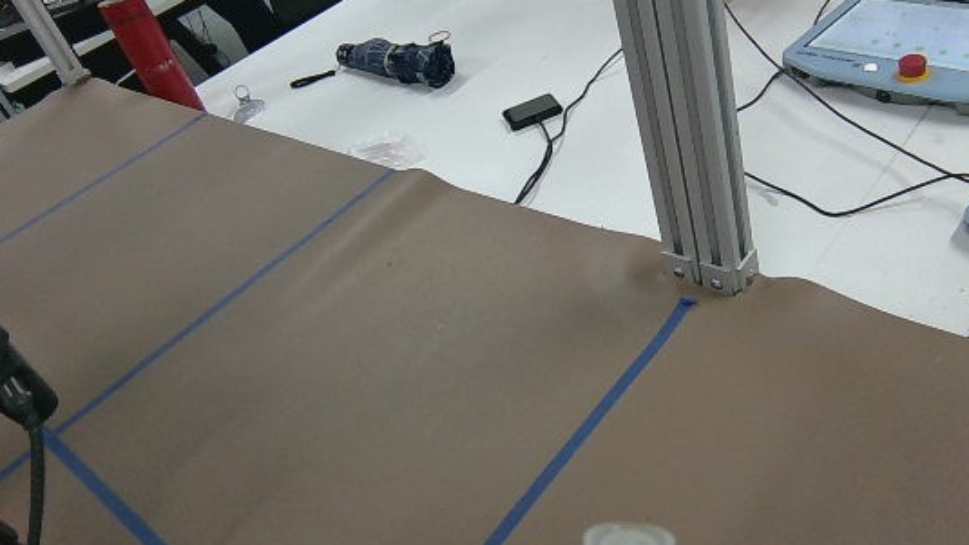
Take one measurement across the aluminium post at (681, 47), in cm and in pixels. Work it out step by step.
Physical size ~ 6.4 cm
Opposite edges: (626, 55), (726, 41)
Size in the image = sqrt((726 - 626)**2 + (55 - 41)**2) = 101 px
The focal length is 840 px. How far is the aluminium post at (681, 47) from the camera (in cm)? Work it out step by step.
Distance from the camera = focal length * physical size / size in the image = 840 * 6.4 / 101 = 53.2 cm
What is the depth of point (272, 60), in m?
1.53
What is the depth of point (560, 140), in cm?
106.3
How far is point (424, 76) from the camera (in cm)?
125.9
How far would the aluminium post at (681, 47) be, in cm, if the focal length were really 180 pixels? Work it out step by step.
Distance from the camera = focal length * physical size / size in the image = 180 * 6.4 / 101 = 11.4 cm
